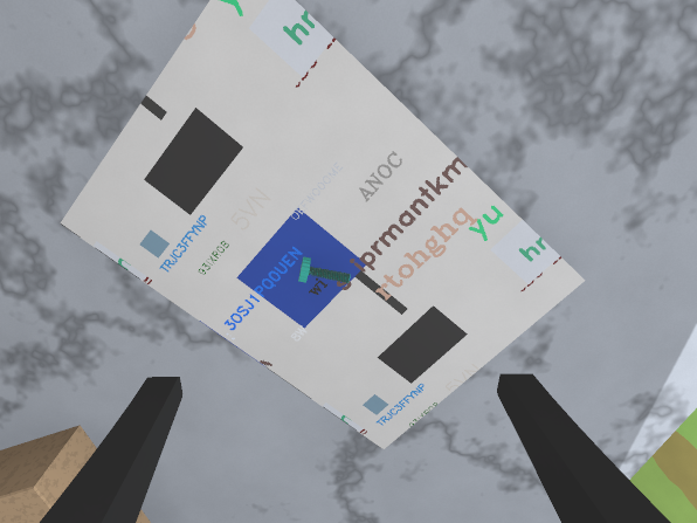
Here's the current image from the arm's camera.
TCP to the book near <324, 187>, side/vertical/depth components, in cm?
Answer: 0.1 centimetres left, 1.1 centimetres up and 11.7 centimetres forward in the hand's frame.
Verify: TCP axis passes within 4 centimetres of point <306, 180>.
Answer: yes
Would you say point <532, 339> is left or right of the gripper?
Answer: The answer is right.
